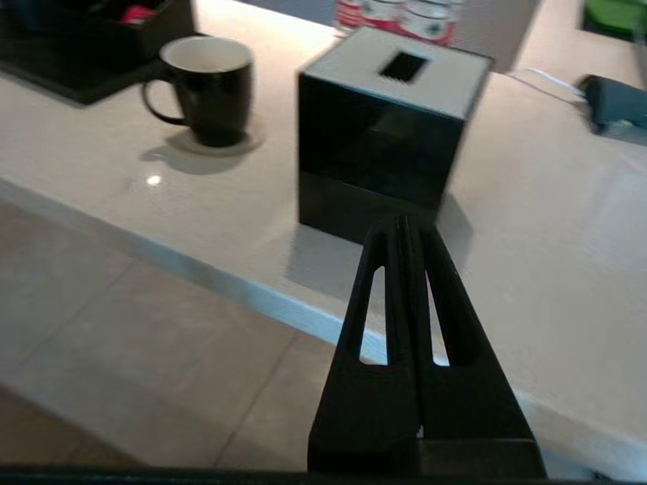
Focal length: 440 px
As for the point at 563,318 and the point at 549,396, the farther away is the point at 563,318.
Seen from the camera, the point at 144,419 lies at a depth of 123.0 cm.
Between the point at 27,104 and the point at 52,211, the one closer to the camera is the point at 52,211.
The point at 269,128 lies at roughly 54.1 cm from the camera.
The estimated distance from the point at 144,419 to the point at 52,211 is 97.1 cm.
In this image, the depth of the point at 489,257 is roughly 39.8 cm.
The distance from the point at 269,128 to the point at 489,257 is 30.5 cm.
